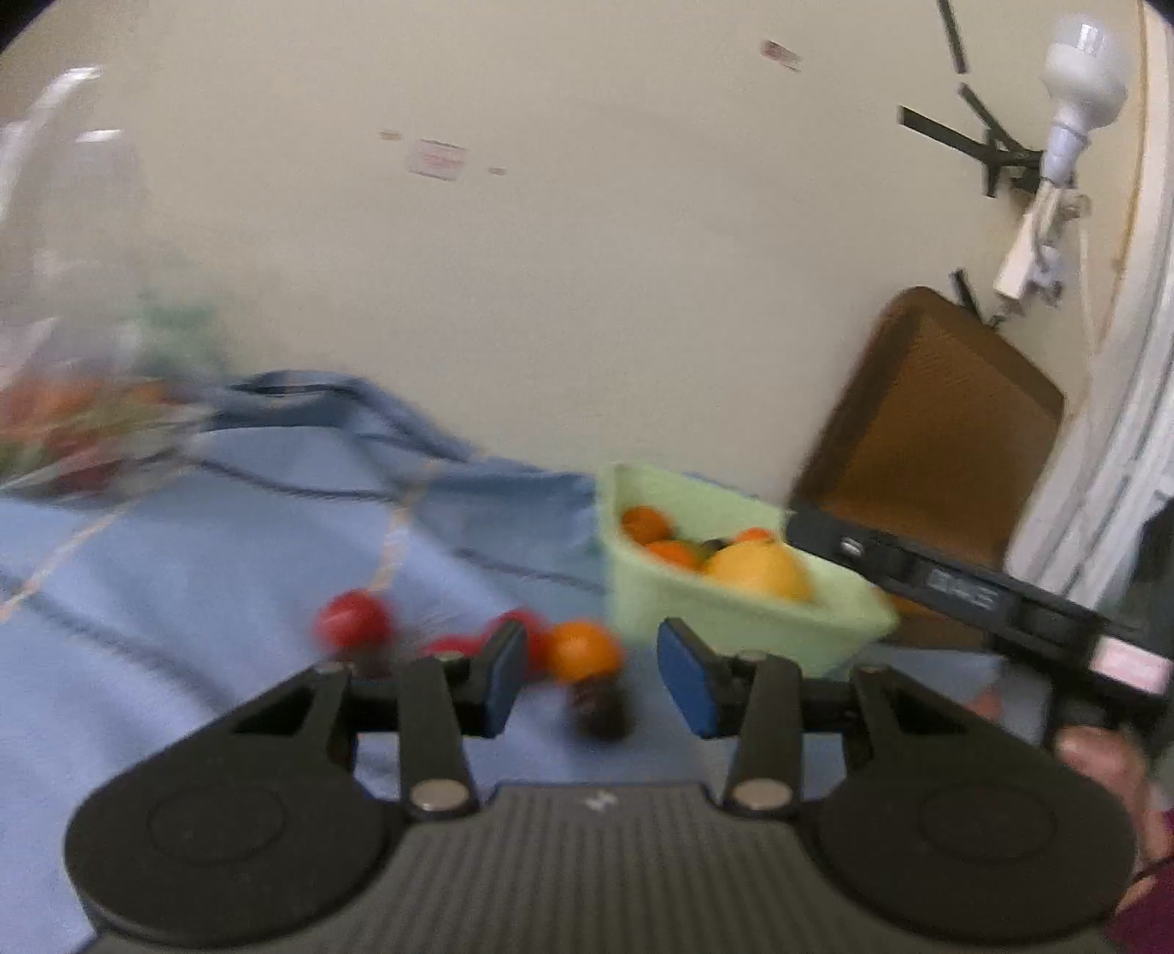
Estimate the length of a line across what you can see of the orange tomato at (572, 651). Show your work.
Physical size ≈ 3.1 cm
Opposite edges: (546, 658), (616, 640)
Size in pixels = sqrt((616 - 546)^2 + (658 - 640)^2) = 72 px
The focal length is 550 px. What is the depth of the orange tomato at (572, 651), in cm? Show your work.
Distance = focal length * physical size / size in pixels = 550 * 3.1 / 72 = 23.7 cm
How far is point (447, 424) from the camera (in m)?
0.38
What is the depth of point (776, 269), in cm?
36.7
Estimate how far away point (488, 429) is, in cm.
39.2
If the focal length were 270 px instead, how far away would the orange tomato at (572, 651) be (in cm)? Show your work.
Distance = focal length * physical size / size in pixels = 270 * 3.1 / 72 = 11.6 cm
